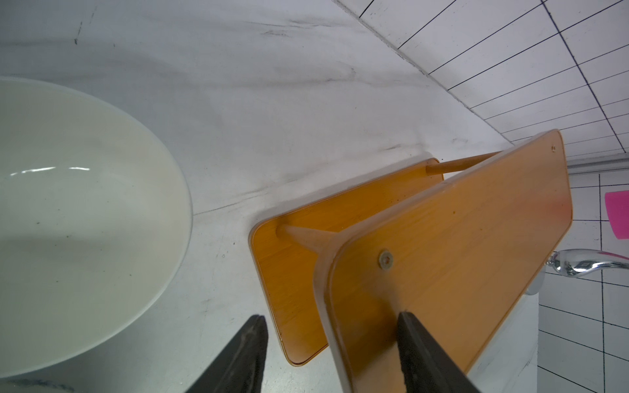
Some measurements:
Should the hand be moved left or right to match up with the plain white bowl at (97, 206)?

left

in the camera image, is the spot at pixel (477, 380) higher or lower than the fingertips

lower

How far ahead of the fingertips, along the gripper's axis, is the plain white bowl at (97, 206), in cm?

6.9

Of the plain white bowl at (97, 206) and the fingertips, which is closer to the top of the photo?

the plain white bowl at (97, 206)

